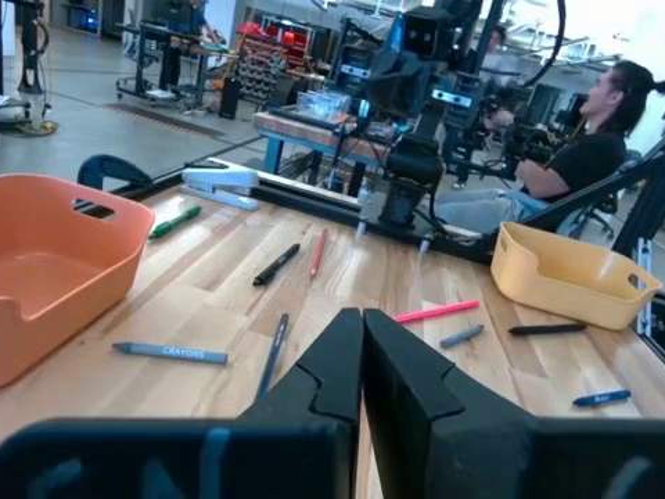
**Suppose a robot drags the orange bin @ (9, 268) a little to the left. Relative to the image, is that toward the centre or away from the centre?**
away from the centre

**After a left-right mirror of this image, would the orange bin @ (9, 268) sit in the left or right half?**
right

